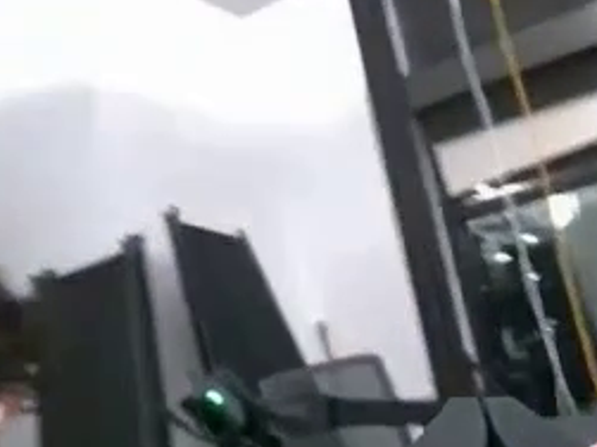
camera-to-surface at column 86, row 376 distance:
2.90 m
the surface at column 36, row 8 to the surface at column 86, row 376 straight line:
1.50 m
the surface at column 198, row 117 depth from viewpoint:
3.33 m
